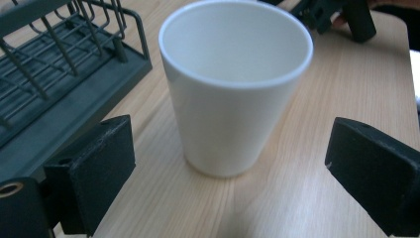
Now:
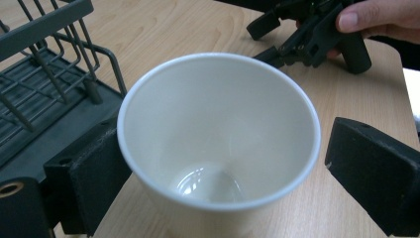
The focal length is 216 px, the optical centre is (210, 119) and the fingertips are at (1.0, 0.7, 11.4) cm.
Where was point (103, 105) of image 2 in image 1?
[128, 64]
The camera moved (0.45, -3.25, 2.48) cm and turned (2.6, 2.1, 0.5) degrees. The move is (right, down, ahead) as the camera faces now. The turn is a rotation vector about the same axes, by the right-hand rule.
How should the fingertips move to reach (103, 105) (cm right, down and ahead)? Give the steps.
In image 1: (128, 64)
Lens distortion: small
Corrected for the turn = (128, 64) rotated by (-2.6, -2.1, -0.5) degrees = (119, 74)
Disparity in y = 74 - 105 = -31 px
Pixels from centre = 74 - 119 = -45 px
Depth = (focal length × move down - pixels from centre × move ahead) / disparity = (216 × (-3.25) - (-45) × 2.48) / (-31) = (-702 - (-111.6)) / (-31) = -590.4 / (-31) = 19.0 cm
Right of the camera = (x - centre x) × depth / focal length = (103 - 210) × 19.0 / 216 = -9.4 cm
Down from the camera = (y - centre y) × depth / focal length = (105 - 119) × 19.0 / 216 = -1.2 cm
From the fingertips = (right, down, depth) - fingertips = (-9.4, -1.2, 19.0) - (1.0, 0.7, 11.4) = (-10.4, -1.9, 7.6) cm
Between the fingers? no
